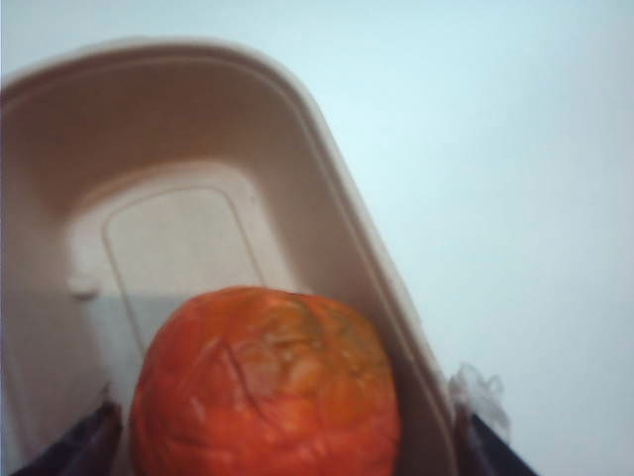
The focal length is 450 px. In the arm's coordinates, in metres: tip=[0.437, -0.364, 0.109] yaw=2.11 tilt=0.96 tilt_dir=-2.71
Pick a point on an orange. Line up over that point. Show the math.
Orange: at (264, 382)
Spot straight below the gripper: (281, 419)
Gap right in the picture ~ -0.004 m
Gap up in the picture ~ 0.007 m
Picture right, in the arm's axes = (cos(yaw), sin(yaw)) = (cos(2.11), sin(2.11)) = (-0.513, 0.858)
Picture up, in the arm's axes = (-sin(yaw), cos(yaw)) = (-0.858, -0.513)
Move = gap right * picture right + gap up * picture up = -0.004 * (-0.513, 0.858) + 0.007 * (-0.858, -0.513) = (-0.004, -0.007) m
Goal = tip + move = (0.437, -0.364) + (-0.004, -0.007) = (0.433, -0.371) m
Distance to move = sqrt((-0.004)**2 + (-0.007)**2) = 0.008 m
Lined up already (within 0.02 m)? 0.008 < 0.02, so yes
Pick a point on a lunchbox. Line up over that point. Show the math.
Lunchbox: at (367, 248)
Spot straight below the gripper: (281, 419)
Gap right in the picture ~ 0.026 m
Gap up in the picture ~ 0.053 m
Picture right, in the arm's axes = (cos(yaw), sin(yaw)) = (cos(2.11), sin(2.11)) = (-0.513, 0.858)
Picture up, in the arm's axes = (-sin(yaw), cos(yaw)) = (-0.858, -0.513)
Move = gap right * picture right + gap up * picture up = 0.026 * (-0.513, 0.858) + 0.053 * (-0.858, -0.513) = (-0.059, -0.005) m
Goal = tip + move = (0.437, -0.364) + (-0.059, -0.005) = (0.378, -0.369) m
Distance to move = sqrt((-0.059)**2 + (-0.005)**2) = 0.059 m
Lined up already (within 0.02 m)? 0.059 >= 0.02, so no
